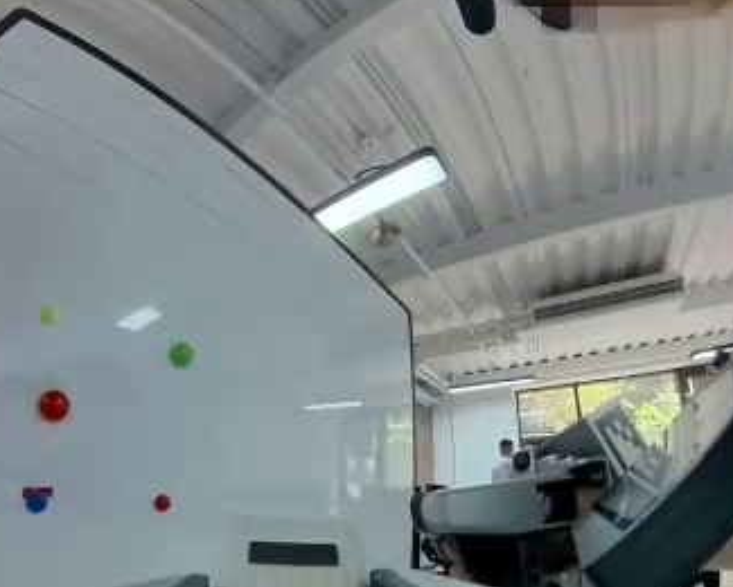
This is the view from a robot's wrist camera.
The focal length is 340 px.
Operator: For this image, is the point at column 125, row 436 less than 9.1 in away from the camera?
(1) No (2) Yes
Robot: 1
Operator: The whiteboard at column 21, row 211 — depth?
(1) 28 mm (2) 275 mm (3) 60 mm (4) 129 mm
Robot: 2
